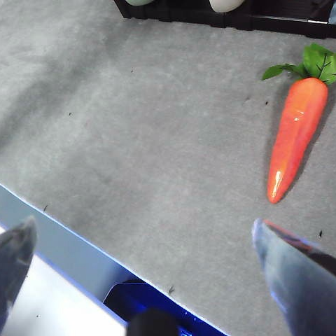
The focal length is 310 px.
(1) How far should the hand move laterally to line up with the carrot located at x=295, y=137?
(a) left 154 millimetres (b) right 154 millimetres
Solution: b
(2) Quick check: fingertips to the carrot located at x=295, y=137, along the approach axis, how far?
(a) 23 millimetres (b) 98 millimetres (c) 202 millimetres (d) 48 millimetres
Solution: c
